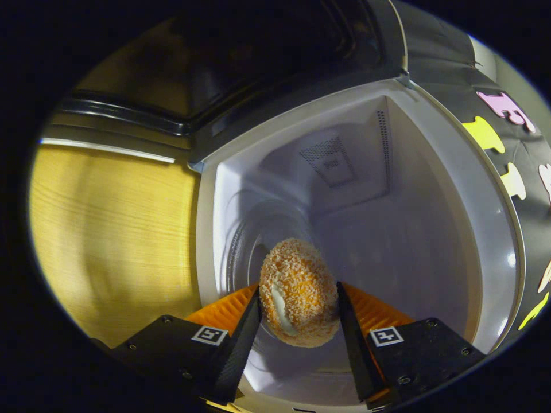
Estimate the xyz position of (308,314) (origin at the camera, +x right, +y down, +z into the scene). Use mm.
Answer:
(19, 79, 99)

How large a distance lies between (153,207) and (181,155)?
0.07 m

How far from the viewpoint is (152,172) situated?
0.506ft

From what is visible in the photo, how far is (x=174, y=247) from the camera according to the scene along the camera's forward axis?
154mm

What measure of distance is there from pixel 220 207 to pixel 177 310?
0.12 metres

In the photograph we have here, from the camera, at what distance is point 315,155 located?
0.605ft

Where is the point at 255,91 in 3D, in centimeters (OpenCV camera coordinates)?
(-2.0, -10.5, 12.1)

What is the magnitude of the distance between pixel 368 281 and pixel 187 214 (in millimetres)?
342

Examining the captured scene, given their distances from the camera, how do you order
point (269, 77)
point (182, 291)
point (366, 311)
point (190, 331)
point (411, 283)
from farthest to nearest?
1. point (411, 283)
2. point (182, 291)
3. point (269, 77)
4. point (366, 311)
5. point (190, 331)

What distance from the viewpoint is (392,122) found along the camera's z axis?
0.12 metres

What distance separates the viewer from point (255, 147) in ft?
0.52

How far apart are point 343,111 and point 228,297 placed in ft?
0.60

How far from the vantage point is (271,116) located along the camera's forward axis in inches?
5.55

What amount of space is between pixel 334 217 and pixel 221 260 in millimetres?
251

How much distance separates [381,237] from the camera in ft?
0.96

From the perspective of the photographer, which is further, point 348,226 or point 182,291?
point 348,226

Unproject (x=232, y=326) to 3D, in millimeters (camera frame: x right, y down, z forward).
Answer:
(-27, 75, 80)

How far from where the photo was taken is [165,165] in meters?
0.17

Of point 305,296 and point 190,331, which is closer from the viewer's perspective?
point 190,331

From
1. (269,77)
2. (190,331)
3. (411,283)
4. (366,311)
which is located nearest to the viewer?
(190,331)

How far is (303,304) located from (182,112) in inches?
8.05

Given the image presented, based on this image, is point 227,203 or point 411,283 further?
point 411,283

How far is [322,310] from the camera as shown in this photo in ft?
0.33
